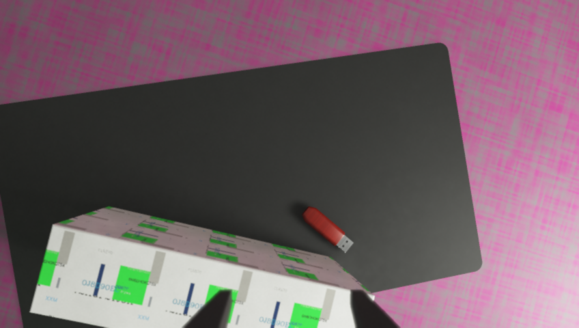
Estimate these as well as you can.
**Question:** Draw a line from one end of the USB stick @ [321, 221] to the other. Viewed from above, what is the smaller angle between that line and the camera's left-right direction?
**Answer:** around 40°

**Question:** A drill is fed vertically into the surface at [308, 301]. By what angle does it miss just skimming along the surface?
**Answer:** around 90°

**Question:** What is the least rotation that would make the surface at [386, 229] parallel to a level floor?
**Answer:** around 0°

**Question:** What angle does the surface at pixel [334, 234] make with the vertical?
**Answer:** around 90°

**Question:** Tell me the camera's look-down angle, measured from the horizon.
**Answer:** around 83°

